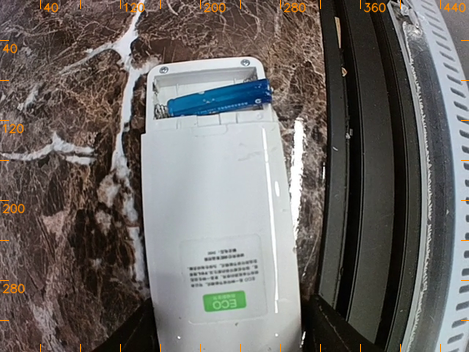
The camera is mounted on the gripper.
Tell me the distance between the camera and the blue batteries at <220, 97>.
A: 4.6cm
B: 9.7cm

B

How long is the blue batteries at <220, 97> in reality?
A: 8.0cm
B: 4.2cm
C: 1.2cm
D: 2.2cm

B

